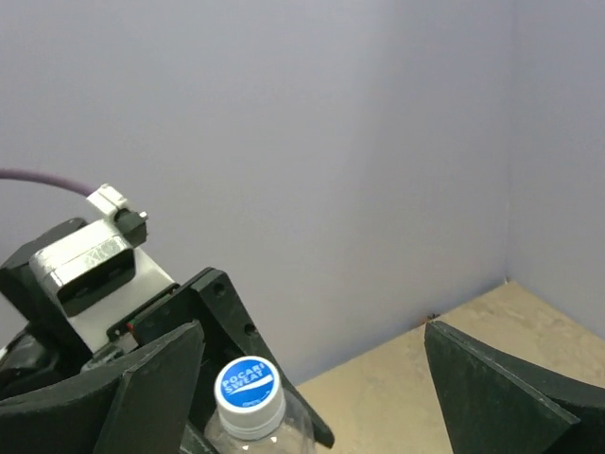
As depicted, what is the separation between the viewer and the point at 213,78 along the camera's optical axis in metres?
0.592

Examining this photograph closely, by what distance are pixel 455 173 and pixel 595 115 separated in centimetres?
24.3

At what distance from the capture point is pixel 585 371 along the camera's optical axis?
0.695 m

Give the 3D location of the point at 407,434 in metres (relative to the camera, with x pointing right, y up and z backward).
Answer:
(0.180, -0.354, -0.684)

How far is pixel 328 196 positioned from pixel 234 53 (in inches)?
10.75

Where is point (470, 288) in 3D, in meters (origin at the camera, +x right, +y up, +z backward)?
(0.385, -0.140, -0.921)

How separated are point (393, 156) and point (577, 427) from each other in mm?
700

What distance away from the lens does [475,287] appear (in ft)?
3.036

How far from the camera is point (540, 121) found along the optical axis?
72.4 cm

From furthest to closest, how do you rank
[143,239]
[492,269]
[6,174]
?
[492,269], [6,174], [143,239]

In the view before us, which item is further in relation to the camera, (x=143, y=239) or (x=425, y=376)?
(x=425, y=376)

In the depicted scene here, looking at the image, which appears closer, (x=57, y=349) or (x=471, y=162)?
(x=57, y=349)

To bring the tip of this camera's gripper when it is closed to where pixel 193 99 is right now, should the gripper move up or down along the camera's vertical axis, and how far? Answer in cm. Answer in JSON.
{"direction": "up", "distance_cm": 21.9}

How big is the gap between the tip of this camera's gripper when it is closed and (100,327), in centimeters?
15.2

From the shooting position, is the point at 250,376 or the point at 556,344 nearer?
the point at 250,376

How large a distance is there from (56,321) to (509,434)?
0.271 m

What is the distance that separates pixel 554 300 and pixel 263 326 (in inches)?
23.75

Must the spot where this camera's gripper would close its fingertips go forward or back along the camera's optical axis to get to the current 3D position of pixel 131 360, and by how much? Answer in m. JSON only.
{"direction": "back", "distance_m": 0.046}

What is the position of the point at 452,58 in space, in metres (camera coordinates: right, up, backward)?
(0.259, 0.291, -0.696)

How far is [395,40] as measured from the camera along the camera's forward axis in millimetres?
654

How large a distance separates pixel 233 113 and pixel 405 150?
12.30 inches

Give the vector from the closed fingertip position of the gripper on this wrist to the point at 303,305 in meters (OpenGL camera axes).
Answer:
(-0.001, -0.112, -0.642)

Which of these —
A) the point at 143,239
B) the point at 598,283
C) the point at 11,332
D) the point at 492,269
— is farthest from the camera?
the point at 492,269

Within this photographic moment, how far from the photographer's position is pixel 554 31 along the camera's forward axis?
64.5 cm

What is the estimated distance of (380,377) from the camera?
2.613 ft

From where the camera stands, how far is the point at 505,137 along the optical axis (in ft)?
2.607

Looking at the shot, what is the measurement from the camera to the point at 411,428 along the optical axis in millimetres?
691
